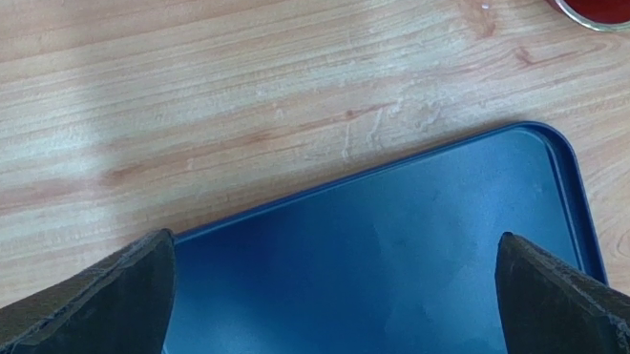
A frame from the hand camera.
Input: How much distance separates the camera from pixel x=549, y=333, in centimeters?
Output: Roughly 10.9 centimeters
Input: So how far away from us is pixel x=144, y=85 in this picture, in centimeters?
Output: Roughly 23.5 centimeters
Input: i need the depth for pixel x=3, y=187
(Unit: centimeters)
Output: Roughly 23.3 centimeters
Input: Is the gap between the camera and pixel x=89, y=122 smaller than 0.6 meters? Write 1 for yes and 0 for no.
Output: 1
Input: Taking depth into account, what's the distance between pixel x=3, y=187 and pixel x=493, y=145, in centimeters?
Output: Roughly 19.1 centimeters
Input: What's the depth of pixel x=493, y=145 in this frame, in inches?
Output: Roughly 10.0 inches
